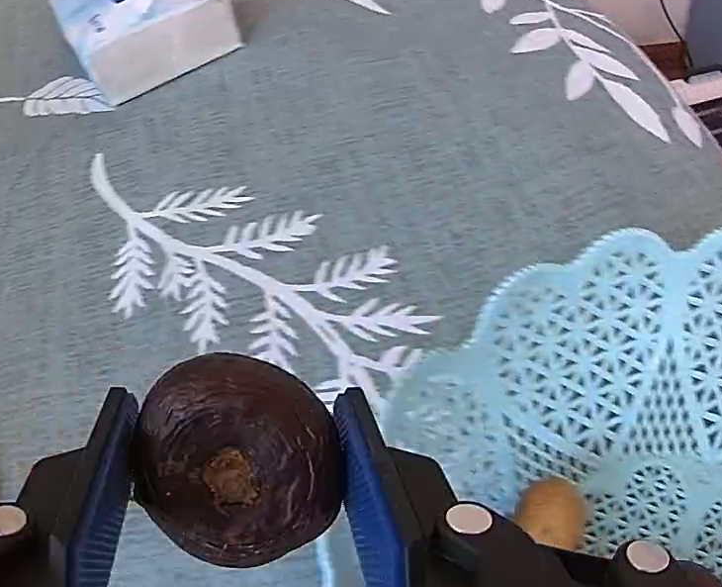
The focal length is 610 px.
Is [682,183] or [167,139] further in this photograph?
[167,139]

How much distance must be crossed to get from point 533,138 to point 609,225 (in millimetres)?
61

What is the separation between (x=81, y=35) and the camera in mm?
305

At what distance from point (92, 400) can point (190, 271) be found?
71 millimetres

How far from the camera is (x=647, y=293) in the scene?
0.624 feet

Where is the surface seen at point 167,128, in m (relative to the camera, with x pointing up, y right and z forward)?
(0.090, -0.104, 0.311)

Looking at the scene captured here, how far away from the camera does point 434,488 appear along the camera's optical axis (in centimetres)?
9.2

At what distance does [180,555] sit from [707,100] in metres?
1.305

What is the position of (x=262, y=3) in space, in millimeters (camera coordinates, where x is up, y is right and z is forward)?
(195, -60, 375)

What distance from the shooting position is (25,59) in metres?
0.374

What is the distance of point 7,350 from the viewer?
0.790 feet

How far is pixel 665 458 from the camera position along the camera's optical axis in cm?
19.4

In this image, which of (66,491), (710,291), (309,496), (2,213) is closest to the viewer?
(66,491)

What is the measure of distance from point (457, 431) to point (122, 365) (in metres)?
0.138

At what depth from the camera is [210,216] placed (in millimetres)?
276

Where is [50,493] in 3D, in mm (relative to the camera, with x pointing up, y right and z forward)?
(-31, -45, 79)

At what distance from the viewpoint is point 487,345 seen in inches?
7.16

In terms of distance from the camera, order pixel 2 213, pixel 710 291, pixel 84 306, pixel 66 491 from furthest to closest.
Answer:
pixel 2 213, pixel 84 306, pixel 710 291, pixel 66 491

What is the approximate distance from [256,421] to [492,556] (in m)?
0.051

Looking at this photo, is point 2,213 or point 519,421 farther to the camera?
point 2,213

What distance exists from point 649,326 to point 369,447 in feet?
0.440

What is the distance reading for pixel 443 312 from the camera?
24.2cm
